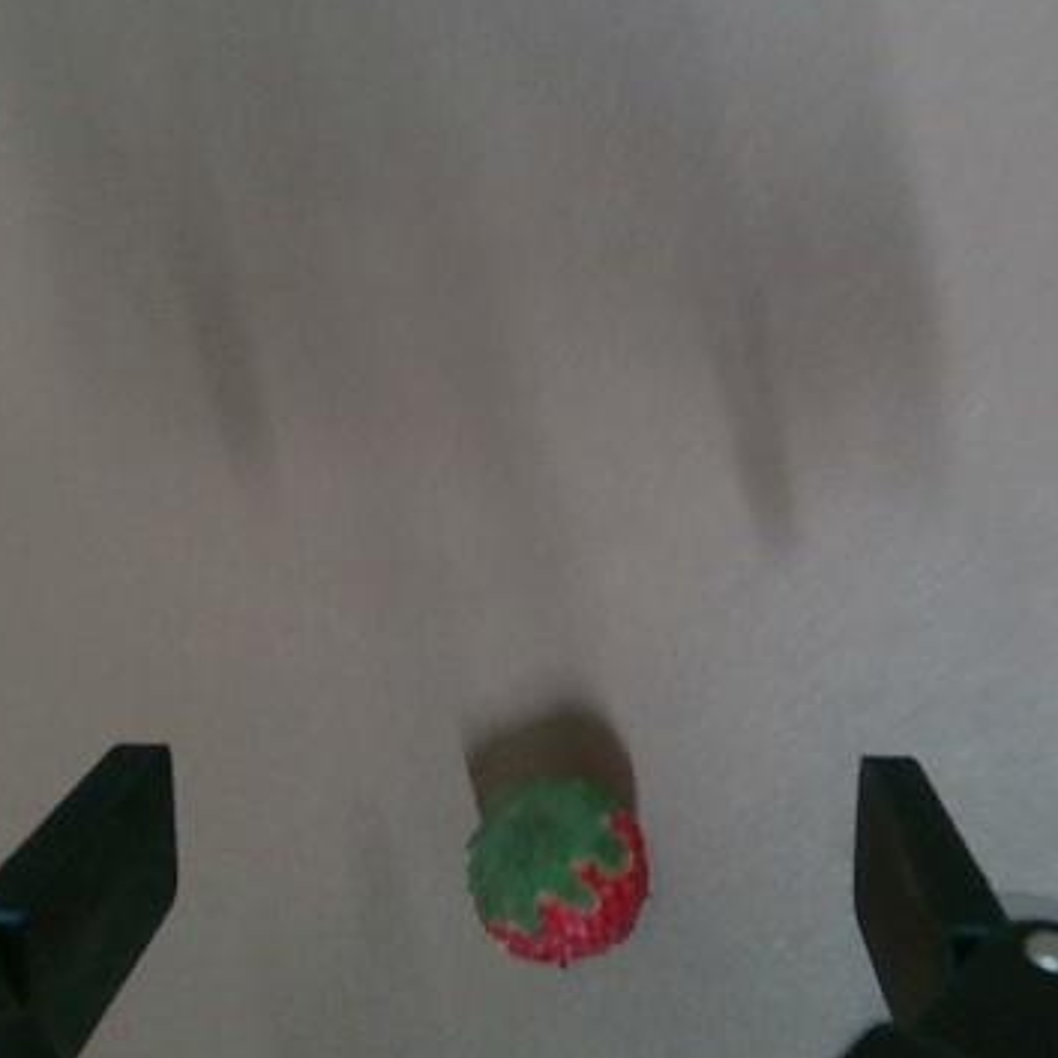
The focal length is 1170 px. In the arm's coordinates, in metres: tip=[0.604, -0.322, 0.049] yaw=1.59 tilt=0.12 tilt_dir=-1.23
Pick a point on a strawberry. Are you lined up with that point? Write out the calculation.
Strawberry: at (558, 855)
Going straight down, the gripper lands at: (571, 675)
Gap right in the image ~ -0.001 m
Gap up in the image ~ -0.027 m
Image right, in the arm's axes = (cos(yaw), sin(yaw)) = (cos(1.59), sin(1.59)) = (-0.019, 1.000)
Image up, in the arm's axes = (-sin(yaw), cos(yaw)) = (-1.000, -0.019)
Move = gap right * image right + gap up * image up = -0.001 * (-0.019, 1.000) + (-0.027) * (-1.000, -0.019) = (0.027, 0.000) m
Target = tip + move = (0.604, -0.322) + (0.027, 0.000) = (0.631, -0.322) m
Length of the move = sqrt(0.027**2 + 0.000**2) = 0.027 m
Lined up (within 0.02 m)? 0.027 >= 0.02, so no
